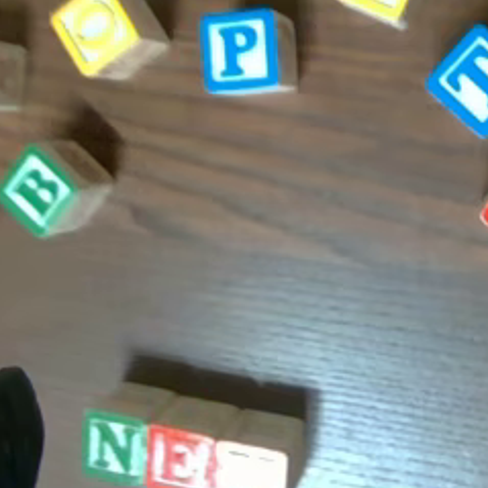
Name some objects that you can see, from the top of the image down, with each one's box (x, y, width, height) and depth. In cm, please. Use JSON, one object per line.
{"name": "wooden letter block", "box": [200, 8, 98, 88], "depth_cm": 25.5}
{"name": "wooden letter block", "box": [82, 382, 92, 104], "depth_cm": 27.7}

